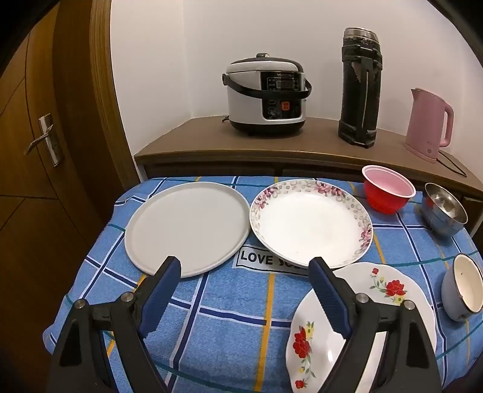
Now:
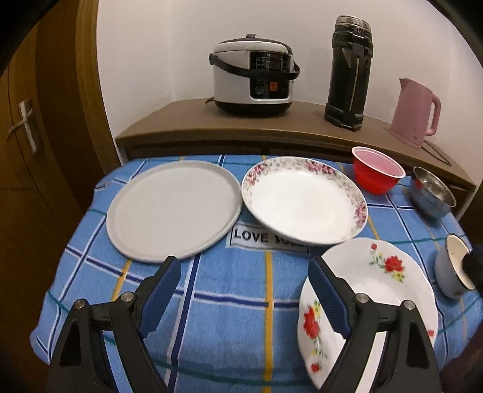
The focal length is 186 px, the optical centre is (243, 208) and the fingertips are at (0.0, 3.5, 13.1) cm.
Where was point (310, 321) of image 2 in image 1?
[300, 341]
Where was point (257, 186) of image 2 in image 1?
[266, 209]
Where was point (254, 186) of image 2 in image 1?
[263, 209]
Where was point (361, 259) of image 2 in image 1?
[360, 283]
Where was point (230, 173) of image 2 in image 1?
[242, 195]
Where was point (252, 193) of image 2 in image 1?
[260, 216]
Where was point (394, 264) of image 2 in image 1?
[396, 289]
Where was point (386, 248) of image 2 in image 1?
[388, 273]
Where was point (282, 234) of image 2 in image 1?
[285, 257]
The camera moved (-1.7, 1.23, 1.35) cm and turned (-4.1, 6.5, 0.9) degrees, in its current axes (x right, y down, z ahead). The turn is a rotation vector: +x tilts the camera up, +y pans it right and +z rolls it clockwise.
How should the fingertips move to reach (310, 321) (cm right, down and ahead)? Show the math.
In image 1: (300, 341)
Lens distortion: large, but it mostly cancels out here
With the camera's turn undone = (300, 341) rotated by (4.1, -6.5, -0.9) degrees = (277, 318)
Parallax in x = 277 − 310 = -33 px
Pixels from centre = 277 − 243 = 34 px
Depth = (focal length × move right − pixels from centre × move ahead) / parallax = (186 × (-1.7) − 34 × 1.35) / (-33) = (-316.2 − 45.9) / (-33) = -362.1 / (-33) = 11.0 cm
Right of the camera ≈ 4.8 cm
Down from the camera ≈ 8.1 cm
Offset = (right, down, depth) − fingertips = (4.8, 8.1, 11.0) − (0.0, 3.5, 13.1) = (4.8, 4.6, -2.1) cm
Between the fingers? no
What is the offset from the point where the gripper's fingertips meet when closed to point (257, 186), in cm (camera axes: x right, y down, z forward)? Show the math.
In image 1: (266, 209)
Lens distortion: small
With the camera's turn undone = (266, 209) rotated by (4.1, -6.5, -0.9) degrees = (245, 196)
Parallax in x = 245 − 257 = -12 px
Pixels from centre = 245 − 243 = 2 px
Depth = (focal length × move right − pixels from centre × move ahead) / parallax = (186 × (-1.7) − 2 × 1.35) / (-12) = (-316.2 − 2.7) / (-12) = -318.9 / (-12) = 26.6 cm
Right of the camera = (x − centre x) × depth / focal length = (257 − 243) × 26.6 / 186 = 2.0 cm
Down from the camera = (y − centre y) × depth / focal length = (186 − 208) × 26.6 / 186 = -3.1 cm
Offset = (right, down, depth) − fingertips = (2.0, -3.1, 26.6) − (0.0, 3.5, 13.1) = (2.0, -6.6, 13.5) cm
Between the fingers? no
